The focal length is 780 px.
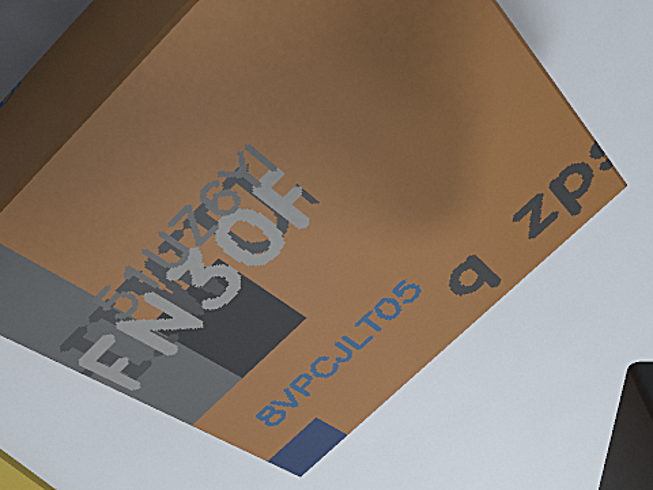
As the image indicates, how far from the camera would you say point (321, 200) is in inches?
5.48

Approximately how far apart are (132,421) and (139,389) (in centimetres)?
6.3

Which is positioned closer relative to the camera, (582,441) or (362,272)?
(362,272)

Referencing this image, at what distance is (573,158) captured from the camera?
0.504 feet

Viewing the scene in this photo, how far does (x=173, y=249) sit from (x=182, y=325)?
0.017 metres

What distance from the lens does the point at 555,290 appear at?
235 mm

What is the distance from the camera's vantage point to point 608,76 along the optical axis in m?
0.196

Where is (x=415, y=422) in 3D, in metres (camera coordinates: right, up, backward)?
(0.029, -0.057, -0.248)

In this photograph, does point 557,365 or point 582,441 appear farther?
point 582,441

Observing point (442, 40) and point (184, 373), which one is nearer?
point (442, 40)

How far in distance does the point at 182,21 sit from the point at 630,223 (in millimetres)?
163

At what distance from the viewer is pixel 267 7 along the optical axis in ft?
0.382

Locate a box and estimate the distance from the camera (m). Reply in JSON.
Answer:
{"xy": [261, 204], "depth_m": 0.136}

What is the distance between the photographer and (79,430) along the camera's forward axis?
0.668 feet

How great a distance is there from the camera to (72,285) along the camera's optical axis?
0.132 metres

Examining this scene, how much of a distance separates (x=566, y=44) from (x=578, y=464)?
0.580ft

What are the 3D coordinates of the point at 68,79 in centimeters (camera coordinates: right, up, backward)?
(-4.3, 2.7, -13.0)

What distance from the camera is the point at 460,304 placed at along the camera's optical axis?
6.54 inches
